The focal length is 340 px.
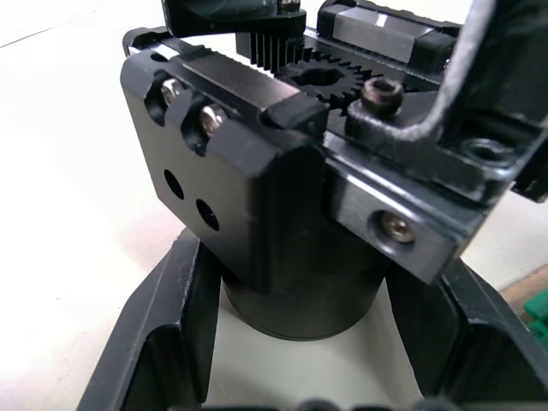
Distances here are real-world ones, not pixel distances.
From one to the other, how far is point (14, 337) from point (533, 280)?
0.475 feet

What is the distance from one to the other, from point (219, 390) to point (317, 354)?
2.6 centimetres

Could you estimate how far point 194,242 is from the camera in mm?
72

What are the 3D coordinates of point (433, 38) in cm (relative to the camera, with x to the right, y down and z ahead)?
(2.9, -3.0, 6.1)

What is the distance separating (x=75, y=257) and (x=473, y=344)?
0.107 m

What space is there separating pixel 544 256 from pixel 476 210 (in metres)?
0.079

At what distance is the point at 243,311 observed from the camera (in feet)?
0.271

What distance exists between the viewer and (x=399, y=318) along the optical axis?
77 mm

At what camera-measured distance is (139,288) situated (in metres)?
0.064

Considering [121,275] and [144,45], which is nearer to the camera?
[144,45]

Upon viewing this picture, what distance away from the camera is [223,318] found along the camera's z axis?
92 mm

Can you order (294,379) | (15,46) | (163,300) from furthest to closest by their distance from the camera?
(15,46)
(294,379)
(163,300)

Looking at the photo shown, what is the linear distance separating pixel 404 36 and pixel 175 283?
64mm

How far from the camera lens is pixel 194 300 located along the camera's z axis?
6.2cm

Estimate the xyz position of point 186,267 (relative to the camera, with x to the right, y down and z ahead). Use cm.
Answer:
(-1.7, 1.3, 6.6)

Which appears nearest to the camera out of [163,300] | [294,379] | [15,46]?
[163,300]

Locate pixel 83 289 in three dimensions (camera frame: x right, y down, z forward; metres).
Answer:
(-0.055, 0.025, 0.097)

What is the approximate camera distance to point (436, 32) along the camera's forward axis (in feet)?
0.208

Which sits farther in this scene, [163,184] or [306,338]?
[306,338]

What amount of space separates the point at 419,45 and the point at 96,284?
10.2 cm

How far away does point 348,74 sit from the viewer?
0.063m

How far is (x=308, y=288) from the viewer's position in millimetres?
69
